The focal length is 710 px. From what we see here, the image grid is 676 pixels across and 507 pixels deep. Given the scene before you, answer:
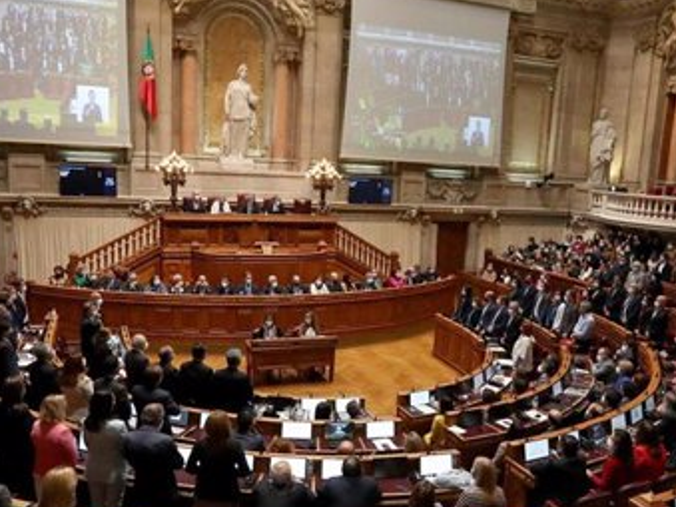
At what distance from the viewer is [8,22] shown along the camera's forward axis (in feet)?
52.2

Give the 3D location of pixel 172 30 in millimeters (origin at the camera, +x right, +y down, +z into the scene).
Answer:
(-3979, -5347, 17668)

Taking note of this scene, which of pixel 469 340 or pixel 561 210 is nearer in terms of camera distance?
pixel 469 340

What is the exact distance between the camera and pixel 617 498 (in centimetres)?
566

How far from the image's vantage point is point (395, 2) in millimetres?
19012

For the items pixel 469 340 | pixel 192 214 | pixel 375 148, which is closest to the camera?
pixel 469 340

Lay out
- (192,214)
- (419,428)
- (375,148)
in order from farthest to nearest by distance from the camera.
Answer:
1. (375,148)
2. (192,214)
3. (419,428)

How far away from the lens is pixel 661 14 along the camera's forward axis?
777 inches

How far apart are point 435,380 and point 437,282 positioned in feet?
13.6

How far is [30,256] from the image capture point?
16.6 meters

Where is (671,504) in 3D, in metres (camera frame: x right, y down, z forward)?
(2.40, 1.80, 4.99)

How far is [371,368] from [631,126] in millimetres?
13180

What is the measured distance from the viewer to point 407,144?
64.1 ft

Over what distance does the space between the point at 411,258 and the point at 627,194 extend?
233 inches

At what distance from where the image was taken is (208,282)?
15.0m

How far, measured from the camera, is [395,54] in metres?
19.2

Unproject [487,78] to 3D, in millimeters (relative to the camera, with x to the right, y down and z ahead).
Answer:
(4220, -4882, 20194)

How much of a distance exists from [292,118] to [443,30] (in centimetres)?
481

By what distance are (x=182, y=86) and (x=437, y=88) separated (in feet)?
22.3

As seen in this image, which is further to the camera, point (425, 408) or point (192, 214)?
point (192, 214)

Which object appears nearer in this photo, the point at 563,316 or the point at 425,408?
the point at 425,408

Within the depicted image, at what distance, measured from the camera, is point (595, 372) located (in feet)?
29.2

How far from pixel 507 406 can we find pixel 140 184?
12.2 meters
